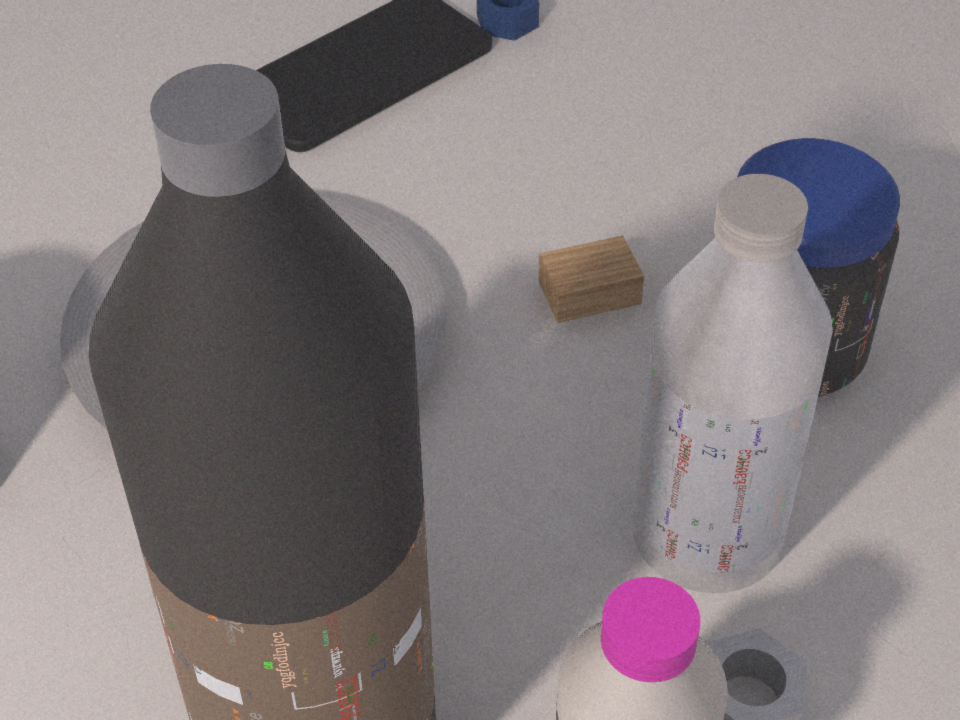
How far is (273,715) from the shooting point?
501 mm

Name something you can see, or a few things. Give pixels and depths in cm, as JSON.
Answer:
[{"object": "nut", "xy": [508, 17], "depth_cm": 88.9}]

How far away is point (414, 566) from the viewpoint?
0.489 metres

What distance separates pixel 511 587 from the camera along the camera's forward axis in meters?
0.655

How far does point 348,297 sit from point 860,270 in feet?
1.048

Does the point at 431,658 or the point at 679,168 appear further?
the point at 679,168

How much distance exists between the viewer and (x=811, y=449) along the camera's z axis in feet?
2.303

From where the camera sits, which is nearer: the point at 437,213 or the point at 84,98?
the point at 437,213

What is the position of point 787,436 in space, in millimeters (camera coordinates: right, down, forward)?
(113, 28, 585)

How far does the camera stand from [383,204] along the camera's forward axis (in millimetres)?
810

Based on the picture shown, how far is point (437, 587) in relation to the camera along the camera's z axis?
655 millimetres

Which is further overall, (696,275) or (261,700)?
(696,275)

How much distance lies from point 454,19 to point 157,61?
0.168 meters

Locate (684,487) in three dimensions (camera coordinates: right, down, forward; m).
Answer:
(0.078, 0.049, 0.608)

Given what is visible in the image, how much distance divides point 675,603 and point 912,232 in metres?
0.366

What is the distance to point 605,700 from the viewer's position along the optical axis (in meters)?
0.499

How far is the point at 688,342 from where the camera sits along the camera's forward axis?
1.838ft

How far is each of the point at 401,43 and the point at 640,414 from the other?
28.7 cm
